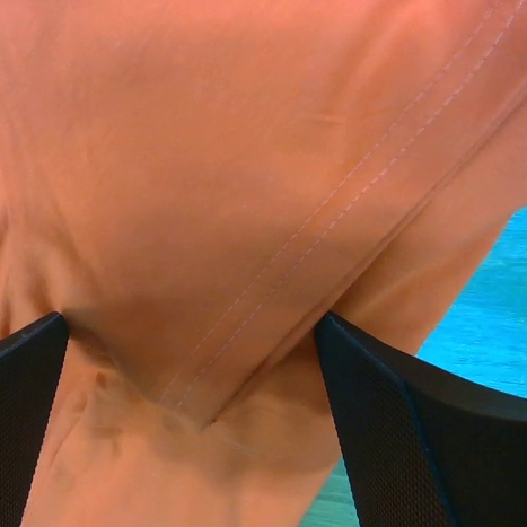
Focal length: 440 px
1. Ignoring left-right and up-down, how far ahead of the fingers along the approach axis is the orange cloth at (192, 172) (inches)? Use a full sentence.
Depth-wise, along the approach, the orange cloth lies in front of the fingers by 1.2 inches.
